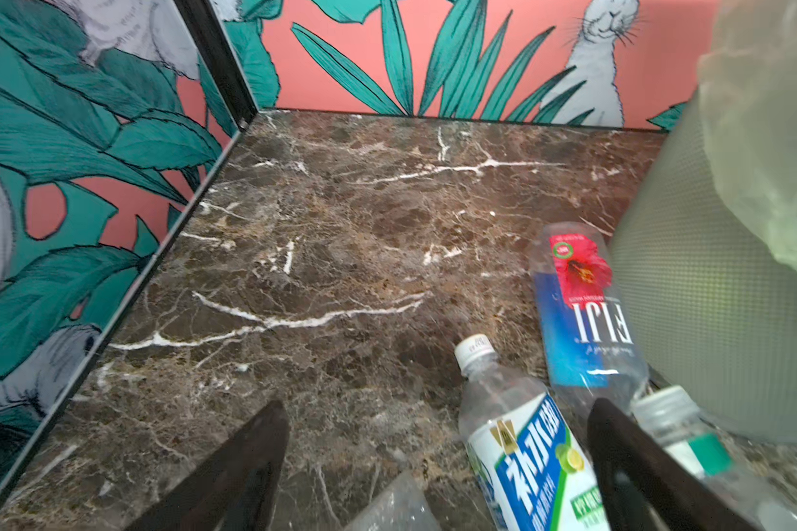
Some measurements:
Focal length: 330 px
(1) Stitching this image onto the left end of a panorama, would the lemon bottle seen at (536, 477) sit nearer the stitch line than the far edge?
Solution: yes
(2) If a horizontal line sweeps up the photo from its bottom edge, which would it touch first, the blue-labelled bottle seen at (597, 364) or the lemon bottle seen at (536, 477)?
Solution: the lemon bottle
